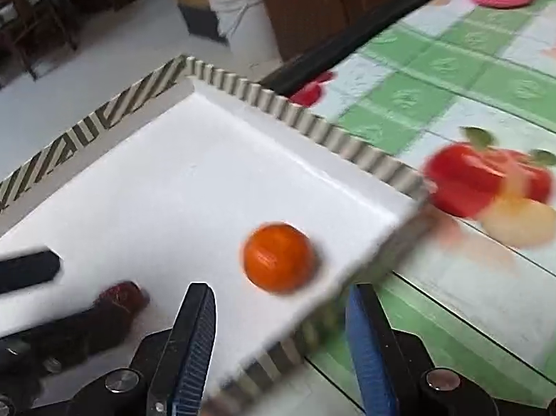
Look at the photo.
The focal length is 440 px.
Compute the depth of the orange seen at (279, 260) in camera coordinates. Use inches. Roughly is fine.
8 inches

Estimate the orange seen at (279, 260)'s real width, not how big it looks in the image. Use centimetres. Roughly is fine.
3 centimetres

